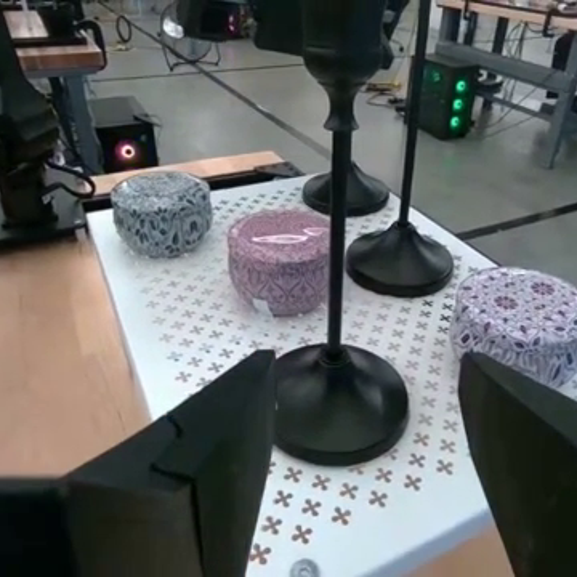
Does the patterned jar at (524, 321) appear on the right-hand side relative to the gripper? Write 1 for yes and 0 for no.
1

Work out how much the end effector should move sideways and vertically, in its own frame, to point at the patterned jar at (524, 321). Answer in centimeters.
7.4 centimeters to the right, 3.7 centimeters down.

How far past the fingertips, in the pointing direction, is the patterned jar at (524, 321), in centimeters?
About 10.6 centimeters.

